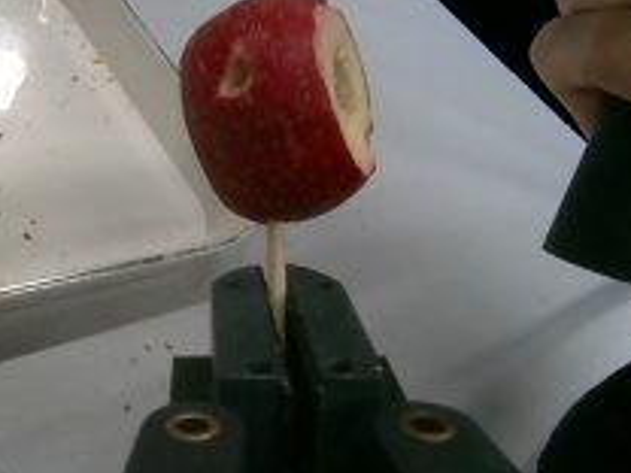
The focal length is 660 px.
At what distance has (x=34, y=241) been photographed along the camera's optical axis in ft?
0.506

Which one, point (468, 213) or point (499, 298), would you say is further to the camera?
point (468, 213)

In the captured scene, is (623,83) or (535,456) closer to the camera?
(623,83)

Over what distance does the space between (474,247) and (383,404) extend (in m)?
0.217

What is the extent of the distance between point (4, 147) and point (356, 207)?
131 mm

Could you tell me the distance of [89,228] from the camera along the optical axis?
6.59 inches

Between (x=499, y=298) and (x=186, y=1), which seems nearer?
(x=499, y=298)

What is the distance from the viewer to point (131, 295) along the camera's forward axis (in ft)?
0.539

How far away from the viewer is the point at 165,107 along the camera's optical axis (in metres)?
0.209

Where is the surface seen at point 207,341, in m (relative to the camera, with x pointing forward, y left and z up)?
(0.169, 0.028, -0.027)

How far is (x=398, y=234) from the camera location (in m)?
0.258

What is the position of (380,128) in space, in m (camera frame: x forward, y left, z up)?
(0.312, -0.028, 0.048)

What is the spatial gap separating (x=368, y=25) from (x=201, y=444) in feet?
1.185

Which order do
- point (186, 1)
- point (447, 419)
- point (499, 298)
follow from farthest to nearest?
1. point (186, 1)
2. point (499, 298)
3. point (447, 419)

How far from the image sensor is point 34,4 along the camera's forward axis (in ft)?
0.726

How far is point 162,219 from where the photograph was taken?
186 mm

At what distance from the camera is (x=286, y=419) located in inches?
3.02

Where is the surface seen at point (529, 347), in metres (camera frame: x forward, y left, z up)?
(0.256, -0.077, -0.041)

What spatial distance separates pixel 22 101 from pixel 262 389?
0.147 m

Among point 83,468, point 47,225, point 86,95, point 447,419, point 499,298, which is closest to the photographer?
point 447,419

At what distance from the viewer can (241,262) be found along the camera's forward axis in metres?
0.198

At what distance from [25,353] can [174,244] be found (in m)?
0.057

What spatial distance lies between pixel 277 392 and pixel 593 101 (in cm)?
10.5
